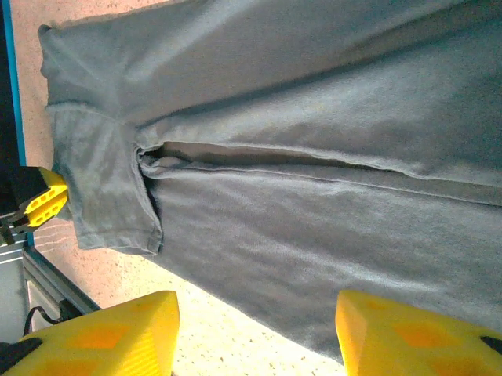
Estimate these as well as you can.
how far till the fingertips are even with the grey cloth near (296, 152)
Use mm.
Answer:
About 122 mm
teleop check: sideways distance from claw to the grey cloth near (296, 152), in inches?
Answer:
Right 1.1 in
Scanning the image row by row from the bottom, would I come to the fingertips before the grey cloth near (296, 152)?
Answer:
Yes
